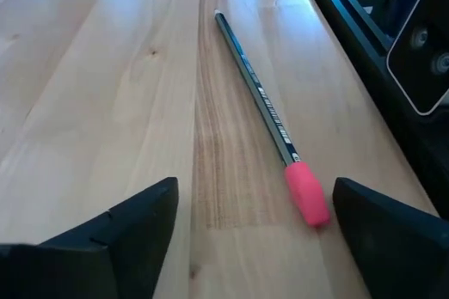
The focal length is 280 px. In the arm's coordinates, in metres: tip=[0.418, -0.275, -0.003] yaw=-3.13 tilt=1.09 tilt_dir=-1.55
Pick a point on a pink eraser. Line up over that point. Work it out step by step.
Pink eraser: at (306, 194)
Going straight down, the gripper lands at: (254, 204)
Offset right in the picture ~ 0.020 m
Offset up in the picture ~ -0.001 m
Picture right, in the arm's axes = (cos(yaw), sin(yaw)) = (cos(-3.13), sin(-3.13)) = (-1.000, -0.012)
Picture up, in the arm's axes = (-sin(yaw), cos(yaw)) = (0.012, -1.000)
Move = offset right * picture right + offset up * picture up = 0.020 * (-1.000, -0.012) + (-0.001) * (0.012, -1.000) = (-0.020, 0.001) m
Goal = tip + move = (0.418, -0.275) + (-0.020, 0.001) = (0.398, -0.274) m
Length of the move = sqrt((-0.020)**2 + 0.001**2) = 0.02002 m
Lined up before moving (within 0.02 m)? 0.02002 >= 0.02, so no
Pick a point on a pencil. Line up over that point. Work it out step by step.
Pencil: at (258, 92)
Going straight down, the gripper lands at: (254, 204)
Offset right in the picture ~ 0.006 m
Offset up in the picture ~ 0.061 m
Picture right, in the arm's axes = (cos(yaw), sin(yaw)) = (cos(-3.13), sin(-3.13)) = (-1.000, -0.012)
Picture up, in the arm's axes = (-sin(yaw), cos(yaw)) = (0.012, -1.000)
Move = offset right * picture right + offset up * picture up = 0.006 * (-1.000, -0.012) + 0.061 * (0.012, -1.000) = (-0.005, -0.061) m
Goal = tip + move = (0.418, -0.275) + (-0.005, -0.061) = (0.413, -0.336) m
Length of the move = sqrt((-0.005)**2 + (-0.061)**2) = 0.061 m
Lined up before moving (within 0.02 m)? 0.061 >= 0.02, so no
